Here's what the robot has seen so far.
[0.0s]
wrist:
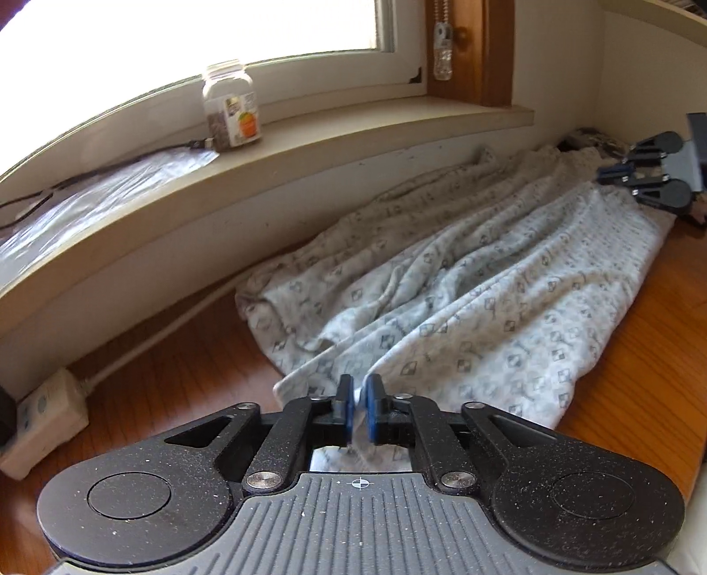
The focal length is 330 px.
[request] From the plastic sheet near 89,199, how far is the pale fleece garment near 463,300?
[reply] They're about 313mm apart.
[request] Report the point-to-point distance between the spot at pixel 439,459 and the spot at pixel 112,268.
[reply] It's about 263mm.
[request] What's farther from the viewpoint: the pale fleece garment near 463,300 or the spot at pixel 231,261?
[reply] The more distant is the spot at pixel 231,261.
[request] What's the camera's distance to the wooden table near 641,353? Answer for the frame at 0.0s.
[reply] I'd estimate 200mm.
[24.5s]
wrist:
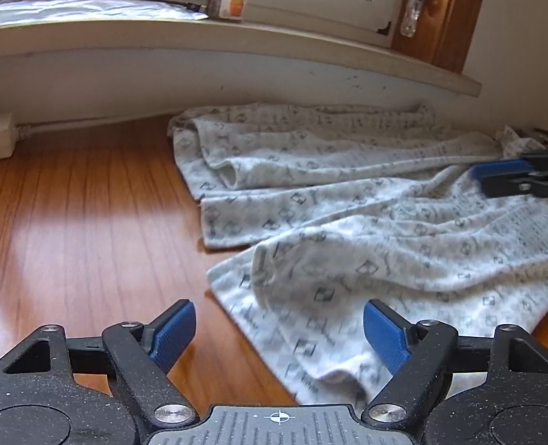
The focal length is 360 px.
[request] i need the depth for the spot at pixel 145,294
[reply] 178mm from the camera.
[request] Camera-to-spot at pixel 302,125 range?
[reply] Roughly 410mm from the viewpoint.
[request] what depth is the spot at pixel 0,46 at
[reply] Roughly 230mm.
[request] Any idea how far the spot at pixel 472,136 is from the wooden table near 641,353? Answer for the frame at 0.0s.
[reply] It comes to 364mm.
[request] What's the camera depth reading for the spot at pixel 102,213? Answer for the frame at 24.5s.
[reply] About 224mm from the camera.
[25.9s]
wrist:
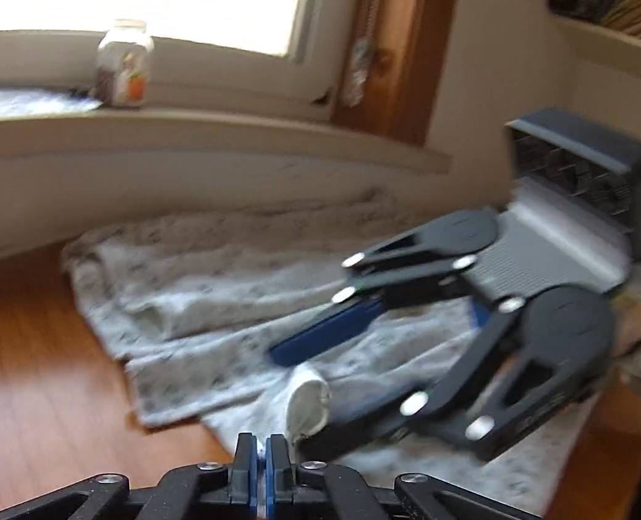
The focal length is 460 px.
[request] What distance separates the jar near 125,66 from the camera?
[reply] The camera is 347mm from the jar near 125,66.
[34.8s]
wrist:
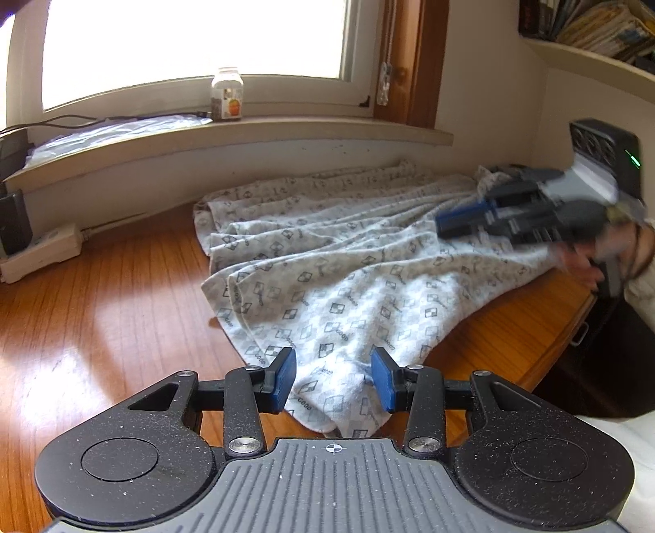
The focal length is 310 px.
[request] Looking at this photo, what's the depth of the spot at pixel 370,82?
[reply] About 546mm.
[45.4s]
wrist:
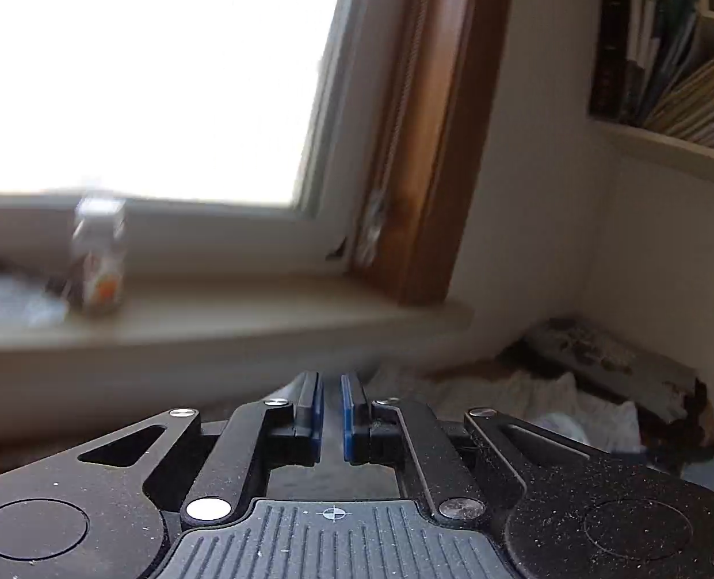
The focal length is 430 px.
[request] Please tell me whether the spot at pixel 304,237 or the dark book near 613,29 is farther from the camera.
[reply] The farther one is the dark book near 613,29.
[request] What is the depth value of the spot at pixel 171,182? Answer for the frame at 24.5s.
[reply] It's 273mm away.
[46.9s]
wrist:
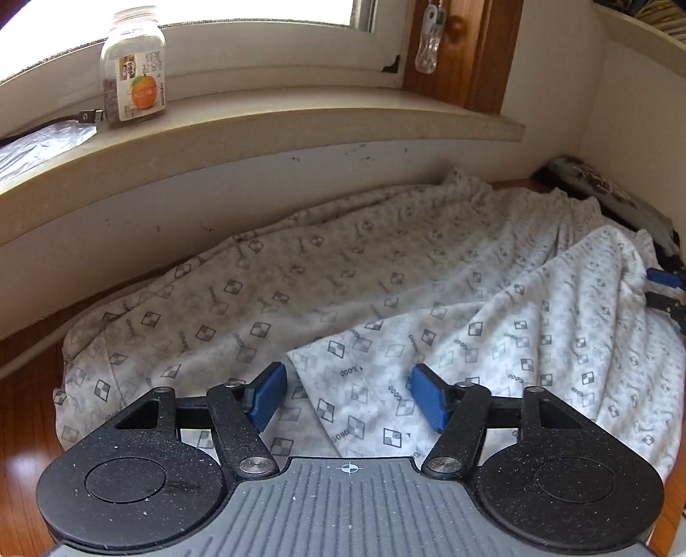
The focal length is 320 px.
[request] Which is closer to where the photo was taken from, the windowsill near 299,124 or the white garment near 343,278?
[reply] The closer one is the windowsill.
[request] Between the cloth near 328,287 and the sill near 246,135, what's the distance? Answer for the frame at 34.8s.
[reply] Close to 259mm.
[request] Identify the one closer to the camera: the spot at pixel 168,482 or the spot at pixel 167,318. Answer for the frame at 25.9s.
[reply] Pretty sure it's the spot at pixel 168,482.
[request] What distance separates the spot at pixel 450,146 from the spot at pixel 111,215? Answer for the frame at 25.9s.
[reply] About 525mm, straight-line.
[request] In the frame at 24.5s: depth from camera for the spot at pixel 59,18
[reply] Somewhere near 255mm.
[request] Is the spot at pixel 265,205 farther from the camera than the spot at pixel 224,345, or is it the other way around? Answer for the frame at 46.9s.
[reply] That would be the spot at pixel 265,205.
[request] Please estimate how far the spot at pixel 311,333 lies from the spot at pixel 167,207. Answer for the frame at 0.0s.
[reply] About 140mm apart.
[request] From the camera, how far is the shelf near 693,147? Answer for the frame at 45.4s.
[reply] It's 553mm away.
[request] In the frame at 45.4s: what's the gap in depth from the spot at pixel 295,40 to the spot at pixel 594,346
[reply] 279mm, approximately.
